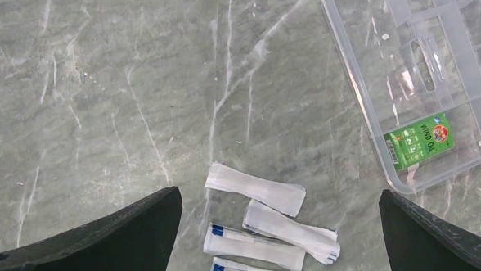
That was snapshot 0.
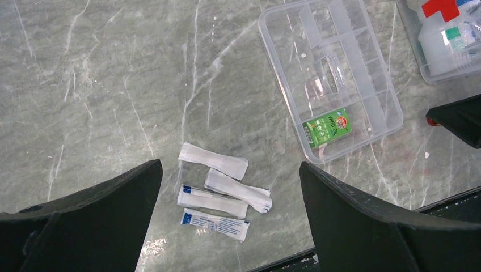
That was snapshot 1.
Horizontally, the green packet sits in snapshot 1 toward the right.
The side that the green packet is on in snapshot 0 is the right.
